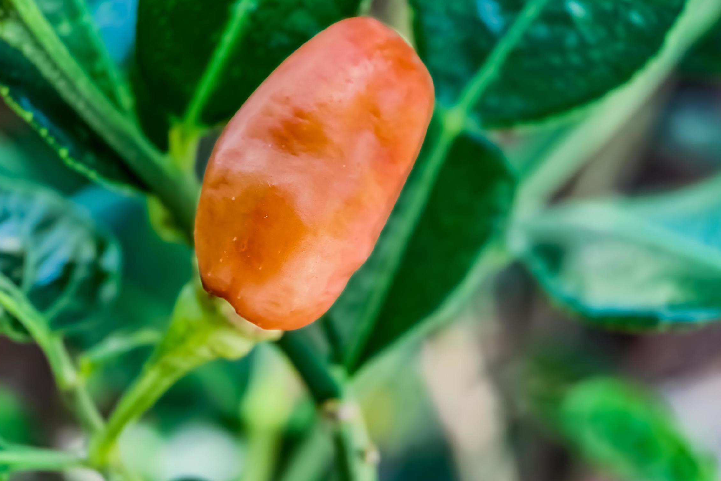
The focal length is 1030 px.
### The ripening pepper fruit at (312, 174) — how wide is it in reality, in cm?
1.3 centimeters

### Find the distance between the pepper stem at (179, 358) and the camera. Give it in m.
0.088 meters

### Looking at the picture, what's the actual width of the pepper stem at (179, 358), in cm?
0.4 centimeters

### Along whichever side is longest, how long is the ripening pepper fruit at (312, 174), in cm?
2.3 centimeters

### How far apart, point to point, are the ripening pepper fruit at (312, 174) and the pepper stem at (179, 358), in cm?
2.4 centimeters

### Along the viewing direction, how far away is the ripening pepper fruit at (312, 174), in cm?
7.4 centimeters

